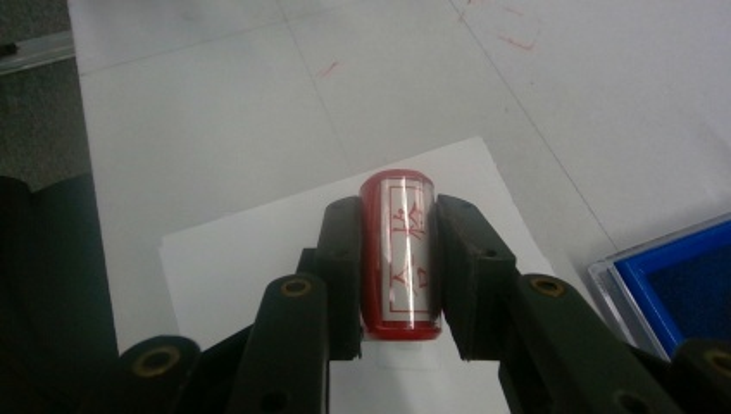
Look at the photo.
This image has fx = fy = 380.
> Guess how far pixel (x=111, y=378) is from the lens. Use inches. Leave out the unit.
2.1
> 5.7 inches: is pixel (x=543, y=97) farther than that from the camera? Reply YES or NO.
YES
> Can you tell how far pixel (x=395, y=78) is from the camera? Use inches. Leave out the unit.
7.4
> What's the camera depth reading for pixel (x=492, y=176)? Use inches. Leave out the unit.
6.6
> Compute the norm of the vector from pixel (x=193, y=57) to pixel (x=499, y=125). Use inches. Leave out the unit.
6.2
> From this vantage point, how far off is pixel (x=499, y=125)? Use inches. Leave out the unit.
7.1
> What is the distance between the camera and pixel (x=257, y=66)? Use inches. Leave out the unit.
7.4
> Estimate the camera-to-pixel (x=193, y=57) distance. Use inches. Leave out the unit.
7.5
